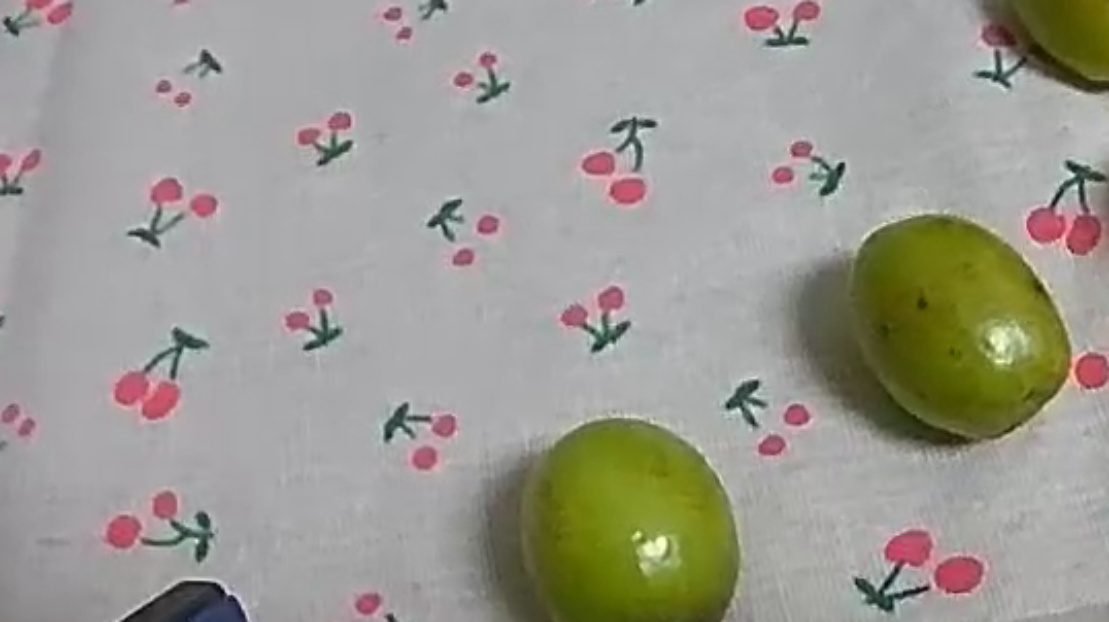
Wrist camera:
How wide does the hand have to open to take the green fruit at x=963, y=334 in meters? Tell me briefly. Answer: Maybe 0.027 m.
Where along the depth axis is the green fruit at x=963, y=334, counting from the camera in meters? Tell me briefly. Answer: About 0.216 m from the camera.
